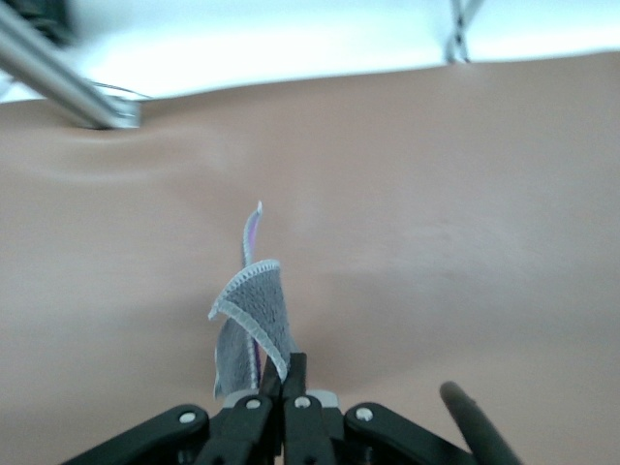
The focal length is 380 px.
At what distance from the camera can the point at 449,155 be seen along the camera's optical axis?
0.48 m

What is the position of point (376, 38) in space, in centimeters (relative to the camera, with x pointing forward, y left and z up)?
(49.6, -8.5, 26.1)

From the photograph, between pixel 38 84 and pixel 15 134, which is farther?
pixel 15 134

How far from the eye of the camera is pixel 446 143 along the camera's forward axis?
478mm

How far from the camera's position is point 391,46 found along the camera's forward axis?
0.49 meters

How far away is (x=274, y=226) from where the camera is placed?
478mm

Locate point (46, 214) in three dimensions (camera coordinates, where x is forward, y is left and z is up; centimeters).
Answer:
(49.3, 35.2, 2.6)

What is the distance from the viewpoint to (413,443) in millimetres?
96

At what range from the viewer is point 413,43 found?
492 millimetres

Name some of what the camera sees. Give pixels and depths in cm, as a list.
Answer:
- towel (253, 333): 14.7 cm

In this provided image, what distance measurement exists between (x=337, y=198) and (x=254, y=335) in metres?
0.35

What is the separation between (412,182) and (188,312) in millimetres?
327

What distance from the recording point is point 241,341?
195 mm

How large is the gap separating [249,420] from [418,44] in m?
0.52

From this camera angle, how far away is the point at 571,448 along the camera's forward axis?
0.43 meters

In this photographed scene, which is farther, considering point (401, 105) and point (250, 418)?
point (401, 105)

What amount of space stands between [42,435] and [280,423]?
508 mm

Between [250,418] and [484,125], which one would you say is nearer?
[250,418]
